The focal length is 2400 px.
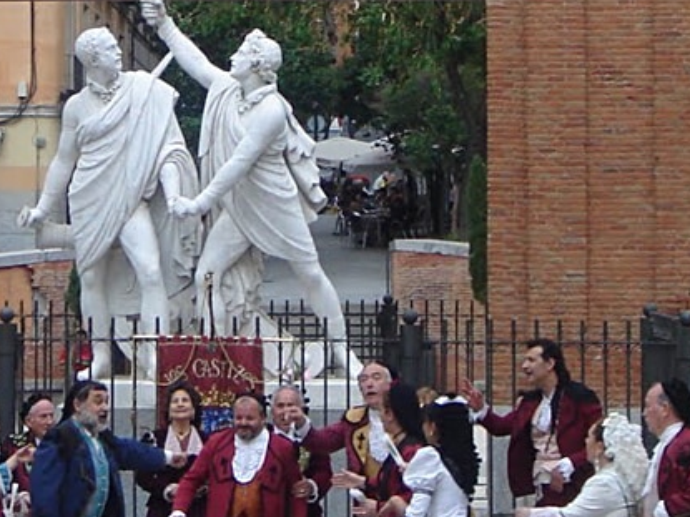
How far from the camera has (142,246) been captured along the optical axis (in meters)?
18.1

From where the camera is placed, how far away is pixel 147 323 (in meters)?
18.1

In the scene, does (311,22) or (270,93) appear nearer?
(270,93)

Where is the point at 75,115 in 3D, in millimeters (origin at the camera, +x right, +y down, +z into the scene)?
(-2039, -1086, 18116)

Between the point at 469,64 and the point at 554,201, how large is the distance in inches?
617

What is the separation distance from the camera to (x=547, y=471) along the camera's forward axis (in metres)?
10.9

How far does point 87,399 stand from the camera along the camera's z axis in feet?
38.3

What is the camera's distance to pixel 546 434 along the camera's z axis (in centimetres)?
1127

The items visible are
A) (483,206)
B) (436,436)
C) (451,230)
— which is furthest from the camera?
(451,230)

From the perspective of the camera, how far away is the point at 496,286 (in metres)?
19.3

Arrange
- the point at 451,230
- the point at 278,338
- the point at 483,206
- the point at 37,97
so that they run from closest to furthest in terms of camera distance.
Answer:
the point at 278,338 < the point at 483,206 < the point at 37,97 < the point at 451,230

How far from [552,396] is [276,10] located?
3095 cm

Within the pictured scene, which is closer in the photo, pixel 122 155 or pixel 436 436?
pixel 436 436

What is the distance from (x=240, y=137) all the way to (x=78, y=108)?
4.34 ft

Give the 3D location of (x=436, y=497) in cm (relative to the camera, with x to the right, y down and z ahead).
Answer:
(39, 103, 1041)

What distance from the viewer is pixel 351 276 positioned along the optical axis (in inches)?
1776

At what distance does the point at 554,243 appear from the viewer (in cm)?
1917

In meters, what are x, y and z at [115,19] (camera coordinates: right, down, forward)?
(-4.33, -4.54, 45.27)

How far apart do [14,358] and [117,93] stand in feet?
14.5

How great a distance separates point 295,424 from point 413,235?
40.5 m

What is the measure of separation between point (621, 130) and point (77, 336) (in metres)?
4.86

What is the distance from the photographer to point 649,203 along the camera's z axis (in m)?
19.2

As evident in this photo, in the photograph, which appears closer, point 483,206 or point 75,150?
point 75,150
